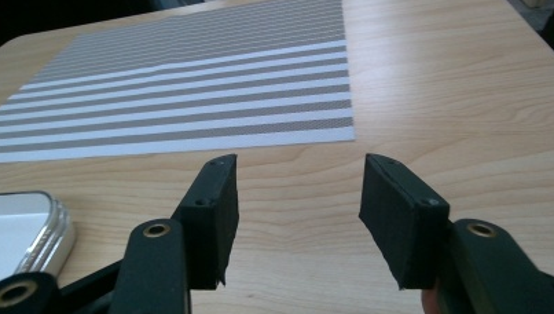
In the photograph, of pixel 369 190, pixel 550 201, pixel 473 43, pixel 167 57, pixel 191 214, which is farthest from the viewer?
pixel 167 57

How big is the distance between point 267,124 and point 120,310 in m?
0.218

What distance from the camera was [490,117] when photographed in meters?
0.214

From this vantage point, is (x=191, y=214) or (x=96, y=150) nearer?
(x=191, y=214)

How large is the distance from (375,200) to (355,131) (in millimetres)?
148

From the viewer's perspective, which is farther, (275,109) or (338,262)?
(275,109)

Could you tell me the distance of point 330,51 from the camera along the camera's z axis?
0.314 metres

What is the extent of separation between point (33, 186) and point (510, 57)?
0.433m

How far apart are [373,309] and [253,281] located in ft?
0.216

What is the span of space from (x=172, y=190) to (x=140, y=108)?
5.27 inches

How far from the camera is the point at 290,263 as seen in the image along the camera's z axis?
0.174 m

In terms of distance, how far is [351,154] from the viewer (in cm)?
21.7

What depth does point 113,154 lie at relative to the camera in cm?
27.5

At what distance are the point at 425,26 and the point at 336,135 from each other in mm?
177

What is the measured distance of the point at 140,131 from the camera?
28.9 centimetres

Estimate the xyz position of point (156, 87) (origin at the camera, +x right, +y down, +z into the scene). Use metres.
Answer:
(-0.137, -0.079, 0.339)

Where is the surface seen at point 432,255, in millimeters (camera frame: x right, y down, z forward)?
(37, 24, 71)

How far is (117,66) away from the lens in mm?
398

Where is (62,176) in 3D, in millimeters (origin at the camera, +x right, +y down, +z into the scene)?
(-196, 18, 270)

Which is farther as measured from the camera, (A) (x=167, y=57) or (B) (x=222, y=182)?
(A) (x=167, y=57)

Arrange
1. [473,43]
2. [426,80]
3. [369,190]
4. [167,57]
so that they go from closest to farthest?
[369,190] < [426,80] < [473,43] < [167,57]

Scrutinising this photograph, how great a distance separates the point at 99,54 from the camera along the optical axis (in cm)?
43.9

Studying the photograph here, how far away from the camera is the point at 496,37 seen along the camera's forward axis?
27.3 cm
